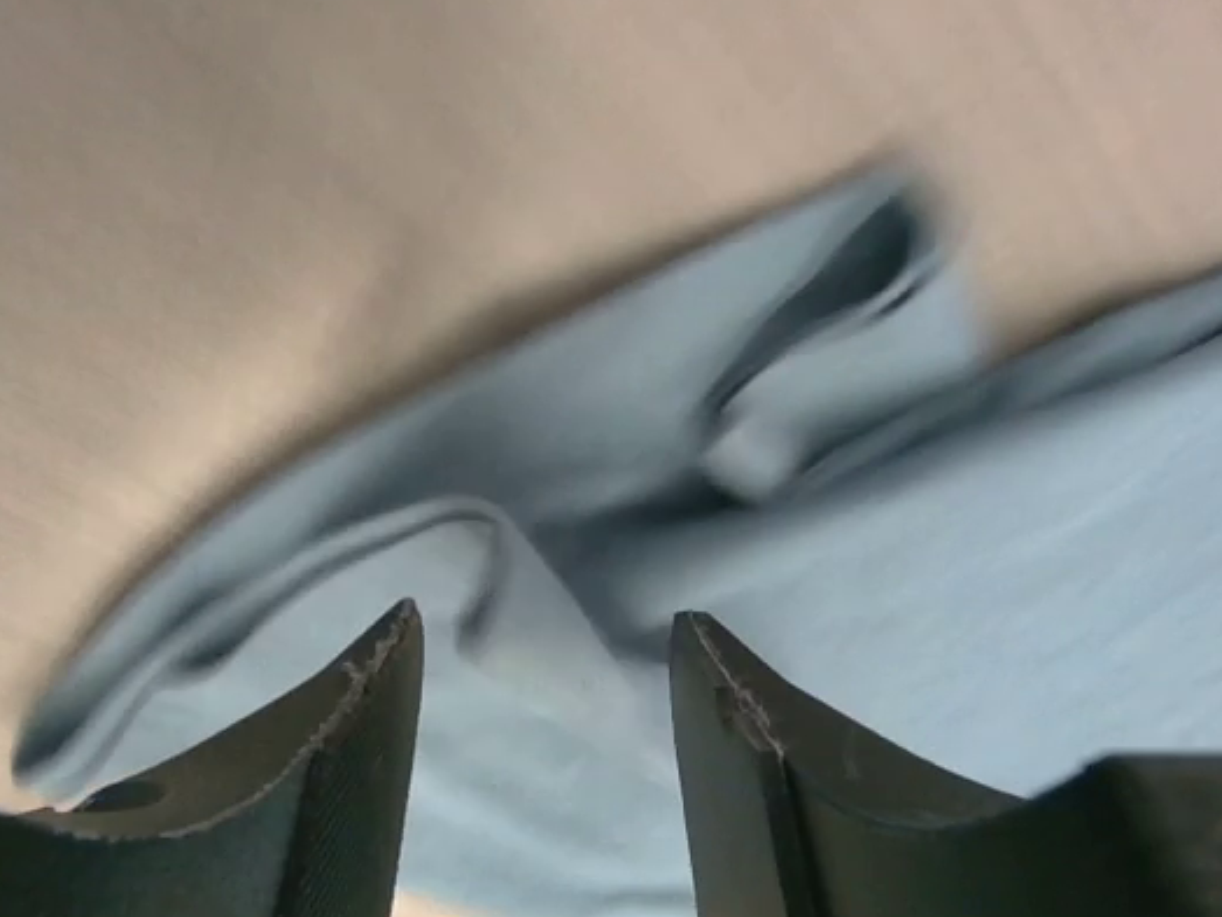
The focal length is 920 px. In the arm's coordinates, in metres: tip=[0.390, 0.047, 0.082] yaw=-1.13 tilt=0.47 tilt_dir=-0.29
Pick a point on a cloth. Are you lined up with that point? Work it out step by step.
Cloth: pixel (1041, 561)
Going straight down, the gripper lands at: (458, 448)
Gap right in the picture ≈ 0.189 m
Gap up in the picture ≈ -0.071 m
Picture right, in the arm's axes = (cos(yaw), sin(yaw)) = (cos(-1.13), sin(-1.13)) = (0.427, -0.904)
Picture up, in the arm's axes = (-sin(yaw), cos(yaw)) = (0.904, 0.427)
Move = gap right × picture right + gap up × picture up = 0.189 × (0.427, -0.904) + (-0.071) × (0.904, 0.427) = (0.017, -0.201) m
Target = tip + move = (0.390, 0.047) + (0.017, -0.201) = (0.407, -0.154) m
Length of the move = √(0.017² + (-0.201)²) = 0.202 m
Lined up (within 0.02 m)? 0.202 ≥ 0.02, so no
